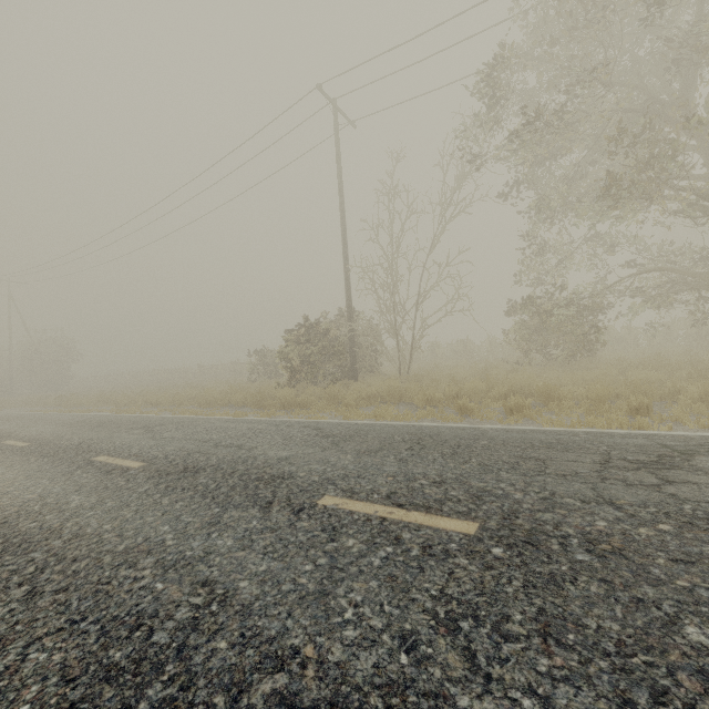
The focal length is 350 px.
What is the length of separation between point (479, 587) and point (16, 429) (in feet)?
47.1

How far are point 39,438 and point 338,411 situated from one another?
749 cm

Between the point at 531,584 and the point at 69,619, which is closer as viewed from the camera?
the point at 531,584

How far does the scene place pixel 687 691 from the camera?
1390 mm

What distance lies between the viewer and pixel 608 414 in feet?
21.0

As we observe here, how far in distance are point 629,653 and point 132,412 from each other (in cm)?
1529

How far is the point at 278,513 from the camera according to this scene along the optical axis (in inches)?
130

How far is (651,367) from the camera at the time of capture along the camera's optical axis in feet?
31.8

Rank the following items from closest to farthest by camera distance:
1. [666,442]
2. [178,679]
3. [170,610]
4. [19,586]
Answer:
[178,679], [170,610], [19,586], [666,442]

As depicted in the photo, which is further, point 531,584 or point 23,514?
point 23,514

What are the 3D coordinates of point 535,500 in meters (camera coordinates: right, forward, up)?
(1.56, 3.06, -1.26)

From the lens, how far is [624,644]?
5.31ft

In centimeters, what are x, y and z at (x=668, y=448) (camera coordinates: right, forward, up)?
(364, 411, -109)

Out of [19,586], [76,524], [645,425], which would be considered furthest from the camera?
[645,425]

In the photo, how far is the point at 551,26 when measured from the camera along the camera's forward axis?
1127cm

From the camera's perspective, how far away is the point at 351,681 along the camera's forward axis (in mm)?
1584

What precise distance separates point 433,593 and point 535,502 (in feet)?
4.73

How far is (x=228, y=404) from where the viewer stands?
13.9 metres

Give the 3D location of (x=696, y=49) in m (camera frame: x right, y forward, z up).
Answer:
(7.13, 7.40, 6.37)

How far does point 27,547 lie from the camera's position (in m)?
3.19

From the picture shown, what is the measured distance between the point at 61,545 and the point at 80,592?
3.23 ft

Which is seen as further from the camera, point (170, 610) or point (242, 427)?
point (242, 427)
